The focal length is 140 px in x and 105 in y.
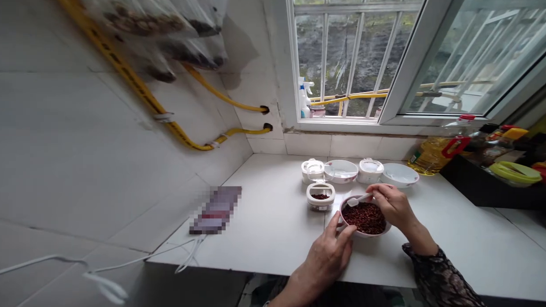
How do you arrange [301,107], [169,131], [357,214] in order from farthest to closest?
[301,107] > [169,131] > [357,214]

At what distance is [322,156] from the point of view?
599 millimetres

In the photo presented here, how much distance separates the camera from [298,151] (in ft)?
2.052

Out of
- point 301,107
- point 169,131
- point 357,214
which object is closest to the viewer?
point 357,214

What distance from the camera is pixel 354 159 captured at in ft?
1.959

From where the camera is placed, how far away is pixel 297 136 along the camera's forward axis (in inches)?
22.48

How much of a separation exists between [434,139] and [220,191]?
76.4 centimetres

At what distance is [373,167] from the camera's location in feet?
1.217

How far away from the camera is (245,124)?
61.7 cm

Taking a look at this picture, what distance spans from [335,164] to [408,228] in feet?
1.037

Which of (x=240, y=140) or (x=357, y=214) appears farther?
(x=240, y=140)

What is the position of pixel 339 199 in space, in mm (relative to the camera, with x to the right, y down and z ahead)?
(207, 196, 402)

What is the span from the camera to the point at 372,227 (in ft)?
0.855

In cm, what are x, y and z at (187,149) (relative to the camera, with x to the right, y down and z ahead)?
(-20.1, -1.4, 42.9)

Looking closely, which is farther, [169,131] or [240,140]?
[240,140]

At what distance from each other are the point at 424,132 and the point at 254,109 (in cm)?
65.0

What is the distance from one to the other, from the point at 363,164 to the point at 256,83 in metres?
0.494

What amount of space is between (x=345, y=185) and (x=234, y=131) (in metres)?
0.479

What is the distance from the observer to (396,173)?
0.409 meters

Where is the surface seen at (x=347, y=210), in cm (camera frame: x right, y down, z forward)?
(19.6, 20.7, 33.2)

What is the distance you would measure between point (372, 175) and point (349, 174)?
0.093 m

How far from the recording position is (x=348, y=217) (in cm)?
31.1
